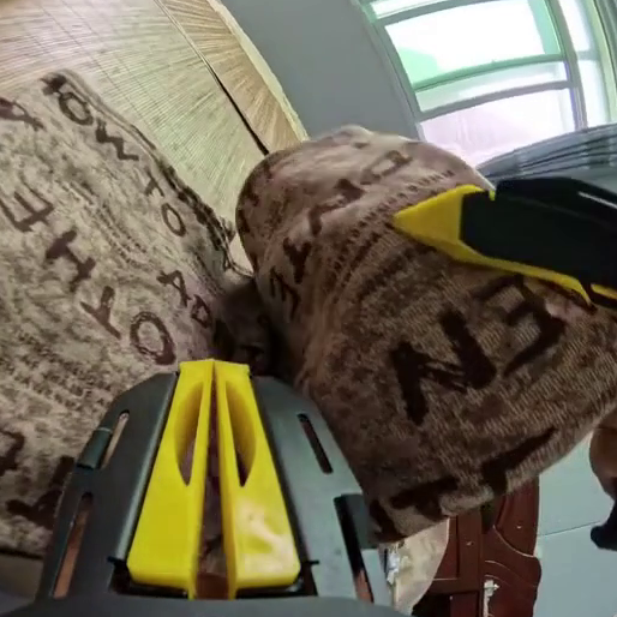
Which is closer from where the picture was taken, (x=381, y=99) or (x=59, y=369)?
(x=59, y=369)

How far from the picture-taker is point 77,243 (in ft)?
0.615

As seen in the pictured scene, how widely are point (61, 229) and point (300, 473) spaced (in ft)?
0.670

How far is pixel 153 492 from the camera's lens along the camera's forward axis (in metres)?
0.063

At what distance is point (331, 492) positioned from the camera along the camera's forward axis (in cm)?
7.5

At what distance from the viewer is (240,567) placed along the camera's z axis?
53 millimetres

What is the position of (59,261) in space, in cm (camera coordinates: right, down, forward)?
(-14.6, -3.5, 16.8)

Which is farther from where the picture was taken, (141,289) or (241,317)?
(241,317)

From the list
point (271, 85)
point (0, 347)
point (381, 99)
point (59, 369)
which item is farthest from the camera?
point (381, 99)

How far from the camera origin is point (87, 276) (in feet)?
0.617

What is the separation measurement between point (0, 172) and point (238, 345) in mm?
271

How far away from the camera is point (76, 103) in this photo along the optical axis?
0.221 meters

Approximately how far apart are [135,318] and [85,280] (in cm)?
4.7

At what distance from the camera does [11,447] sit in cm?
10.2

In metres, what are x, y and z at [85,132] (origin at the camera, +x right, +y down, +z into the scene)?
(-0.169, -0.156, 0.224)

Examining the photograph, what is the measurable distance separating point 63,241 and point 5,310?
6.8 centimetres

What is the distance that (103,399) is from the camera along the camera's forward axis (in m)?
0.165

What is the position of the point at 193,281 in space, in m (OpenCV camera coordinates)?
(-0.111, -0.029, 0.322)

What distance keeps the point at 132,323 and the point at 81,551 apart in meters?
0.192

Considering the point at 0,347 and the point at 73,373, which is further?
the point at 73,373

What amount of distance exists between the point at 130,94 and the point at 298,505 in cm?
49.2

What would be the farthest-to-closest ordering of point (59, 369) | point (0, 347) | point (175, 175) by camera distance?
point (175, 175) → point (59, 369) → point (0, 347)

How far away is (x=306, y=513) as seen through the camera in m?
0.068
